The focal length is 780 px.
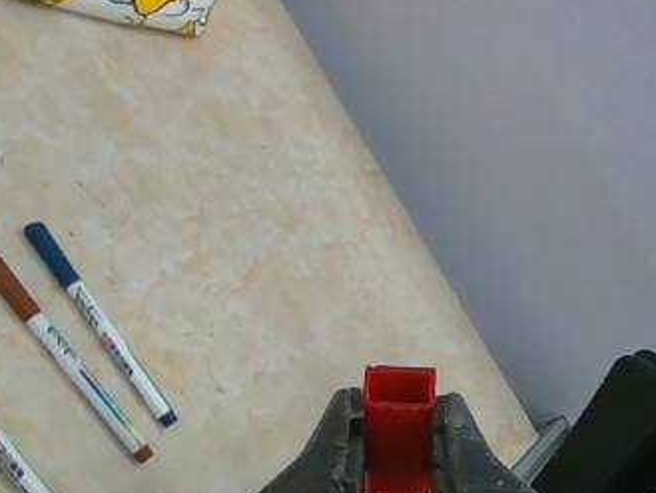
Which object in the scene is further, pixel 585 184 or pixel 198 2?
pixel 585 184

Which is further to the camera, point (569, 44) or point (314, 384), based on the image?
point (569, 44)

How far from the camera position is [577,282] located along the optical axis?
2.526ft

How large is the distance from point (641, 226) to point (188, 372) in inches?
18.27

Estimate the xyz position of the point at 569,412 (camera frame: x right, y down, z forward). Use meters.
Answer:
(0.252, 0.173, 0.786)

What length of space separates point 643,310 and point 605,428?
22.75 inches

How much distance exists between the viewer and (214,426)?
488 millimetres

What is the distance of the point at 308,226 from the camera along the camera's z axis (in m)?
0.676

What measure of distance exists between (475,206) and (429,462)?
0.702m

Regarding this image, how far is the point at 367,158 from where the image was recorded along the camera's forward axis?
2.673 feet

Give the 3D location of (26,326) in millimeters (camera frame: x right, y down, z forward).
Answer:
(-162, 44, 435)

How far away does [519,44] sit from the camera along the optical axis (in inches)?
30.61

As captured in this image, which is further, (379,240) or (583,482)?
(379,240)

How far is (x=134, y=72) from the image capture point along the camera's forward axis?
621mm

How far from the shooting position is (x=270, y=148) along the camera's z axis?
2.288ft

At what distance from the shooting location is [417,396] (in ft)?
0.459

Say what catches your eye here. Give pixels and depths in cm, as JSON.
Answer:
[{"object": "red pen cap", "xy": [399, 402], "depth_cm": 14.0}]

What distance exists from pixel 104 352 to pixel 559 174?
0.491 metres
